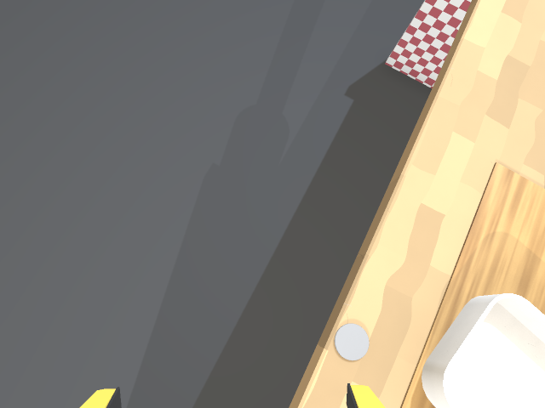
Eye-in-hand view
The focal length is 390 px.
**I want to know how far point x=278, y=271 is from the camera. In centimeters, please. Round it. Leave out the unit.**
92

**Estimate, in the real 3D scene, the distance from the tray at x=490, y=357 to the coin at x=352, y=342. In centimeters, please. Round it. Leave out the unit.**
10

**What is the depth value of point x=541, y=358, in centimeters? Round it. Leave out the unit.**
29

